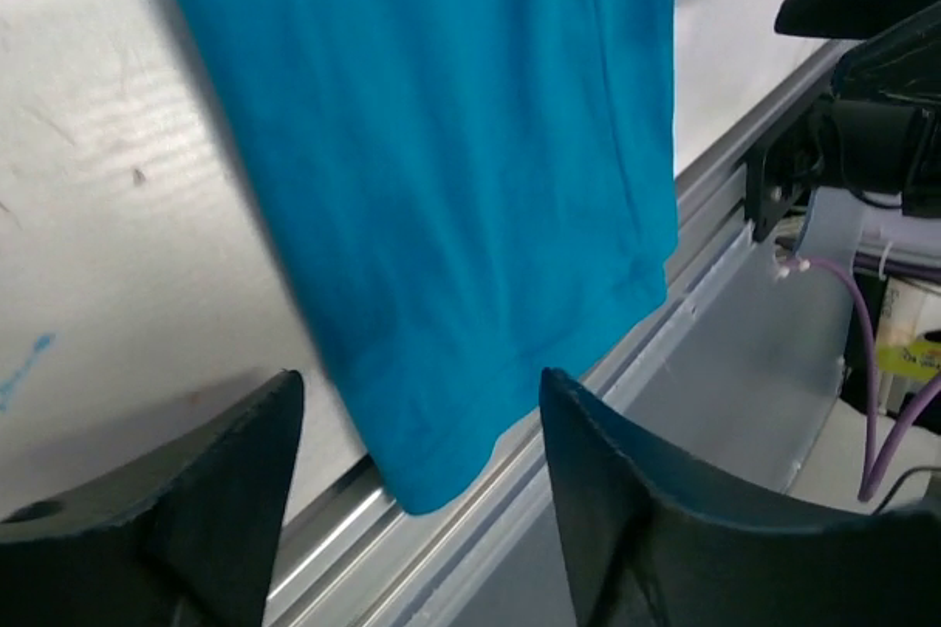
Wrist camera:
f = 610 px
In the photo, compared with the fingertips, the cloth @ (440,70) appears higher.
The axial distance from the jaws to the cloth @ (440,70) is 6.8 cm.
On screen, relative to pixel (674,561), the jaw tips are higher.
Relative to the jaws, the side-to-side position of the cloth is 0.4 cm to the right.
